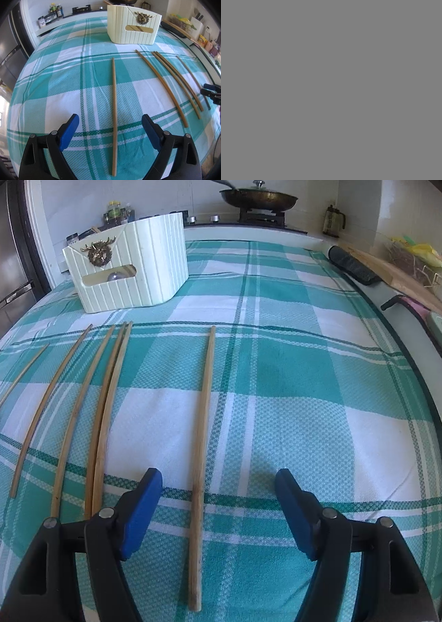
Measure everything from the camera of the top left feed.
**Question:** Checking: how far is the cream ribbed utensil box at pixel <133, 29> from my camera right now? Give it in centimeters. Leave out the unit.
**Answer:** 19.3

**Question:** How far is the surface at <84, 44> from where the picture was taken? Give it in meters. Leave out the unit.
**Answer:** 0.238

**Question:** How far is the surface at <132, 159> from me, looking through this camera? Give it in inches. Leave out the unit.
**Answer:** 3.6

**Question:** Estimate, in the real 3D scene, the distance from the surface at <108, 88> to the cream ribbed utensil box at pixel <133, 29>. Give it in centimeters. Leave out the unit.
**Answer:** 19.3

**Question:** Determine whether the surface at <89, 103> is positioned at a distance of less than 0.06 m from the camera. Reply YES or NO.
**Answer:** NO

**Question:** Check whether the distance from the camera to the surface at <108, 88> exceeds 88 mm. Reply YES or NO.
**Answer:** YES

